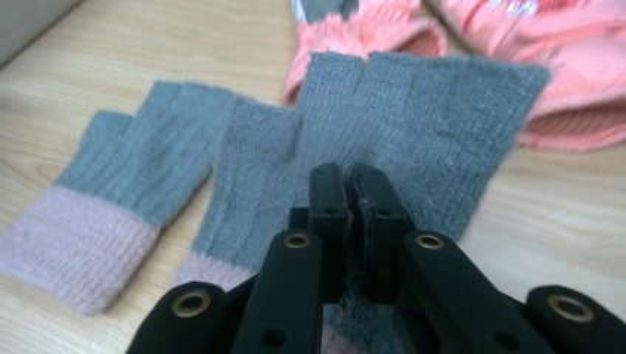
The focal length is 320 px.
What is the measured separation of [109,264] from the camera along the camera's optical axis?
16.4cm

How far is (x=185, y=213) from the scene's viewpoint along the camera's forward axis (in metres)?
0.192

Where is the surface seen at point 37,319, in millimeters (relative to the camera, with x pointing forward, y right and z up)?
(167, -144, -75)

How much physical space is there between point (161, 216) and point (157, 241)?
1.7 cm

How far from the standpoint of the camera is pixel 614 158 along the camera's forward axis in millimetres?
182

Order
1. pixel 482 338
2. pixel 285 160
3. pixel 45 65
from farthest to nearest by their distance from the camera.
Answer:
pixel 45 65 → pixel 285 160 → pixel 482 338

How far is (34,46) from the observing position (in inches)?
11.70

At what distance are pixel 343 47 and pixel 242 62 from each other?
4.21 inches

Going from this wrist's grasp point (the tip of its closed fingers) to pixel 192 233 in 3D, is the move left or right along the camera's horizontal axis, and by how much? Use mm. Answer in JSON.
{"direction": "left", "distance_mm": 77}

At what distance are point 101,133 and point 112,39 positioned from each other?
12.9 centimetres

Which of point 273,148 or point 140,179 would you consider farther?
point 140,179

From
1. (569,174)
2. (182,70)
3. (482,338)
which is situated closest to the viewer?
(482,338)

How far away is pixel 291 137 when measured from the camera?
0.110 metres

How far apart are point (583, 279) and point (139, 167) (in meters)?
0.246

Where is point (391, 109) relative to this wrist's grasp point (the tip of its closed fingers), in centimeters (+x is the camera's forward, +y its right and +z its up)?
(-1.0, 1.6, 2.8)

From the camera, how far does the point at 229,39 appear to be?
274 millimetres

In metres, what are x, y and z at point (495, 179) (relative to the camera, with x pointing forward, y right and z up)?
(0.182, 0.104, -0.001)

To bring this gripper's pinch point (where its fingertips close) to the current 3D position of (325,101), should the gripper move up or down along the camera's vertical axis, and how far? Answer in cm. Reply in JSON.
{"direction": "up", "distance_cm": 3.3}

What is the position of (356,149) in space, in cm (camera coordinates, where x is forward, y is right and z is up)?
(10.5, 1.4, 0.9)

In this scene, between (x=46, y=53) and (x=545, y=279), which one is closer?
(x=545, y=279)

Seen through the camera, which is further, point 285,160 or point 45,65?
point 45,65

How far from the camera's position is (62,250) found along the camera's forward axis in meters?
0.169

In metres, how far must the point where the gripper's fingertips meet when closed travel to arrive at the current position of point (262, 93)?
0.148

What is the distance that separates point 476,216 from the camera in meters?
0.173

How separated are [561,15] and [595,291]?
14.5 cm

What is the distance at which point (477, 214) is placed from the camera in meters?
0.173

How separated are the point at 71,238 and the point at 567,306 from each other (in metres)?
0.210
